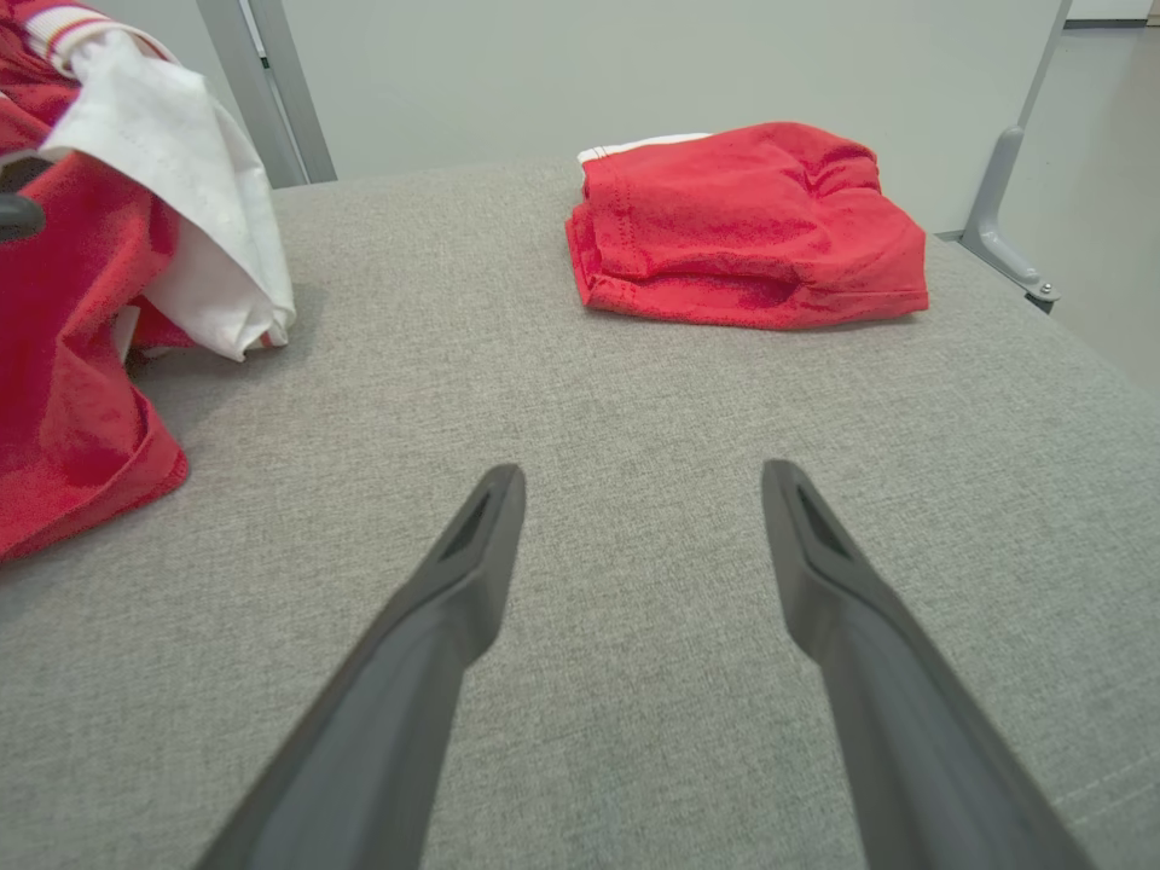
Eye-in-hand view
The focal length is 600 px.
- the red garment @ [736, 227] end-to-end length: 16.4 centimeters
